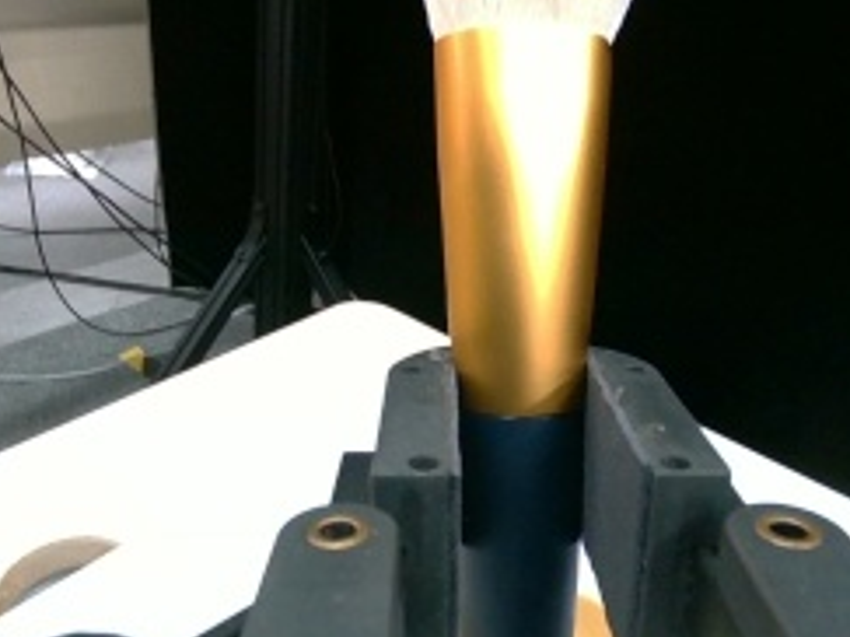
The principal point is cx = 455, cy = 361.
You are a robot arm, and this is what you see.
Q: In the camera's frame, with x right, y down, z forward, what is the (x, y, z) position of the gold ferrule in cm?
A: (0.7, -3.0, 8.0)
